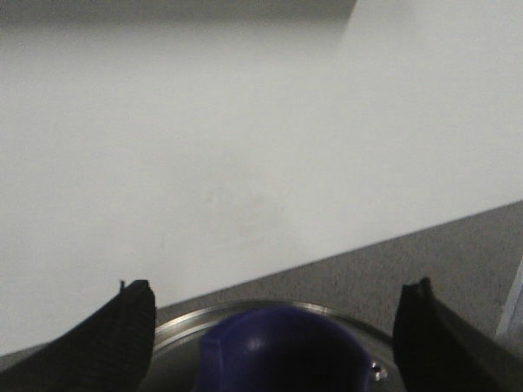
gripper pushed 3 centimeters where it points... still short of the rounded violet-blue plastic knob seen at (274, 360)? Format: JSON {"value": false}
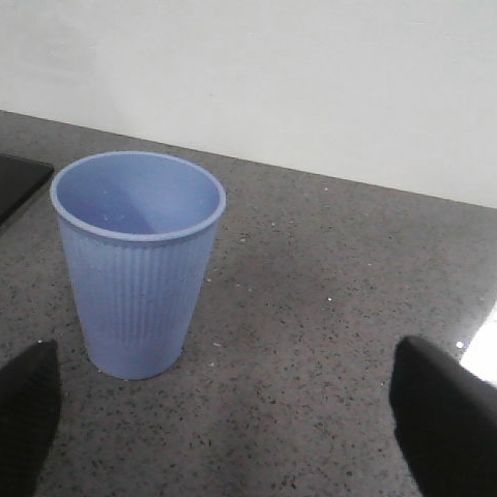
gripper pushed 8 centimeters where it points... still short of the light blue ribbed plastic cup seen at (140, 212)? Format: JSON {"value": true}
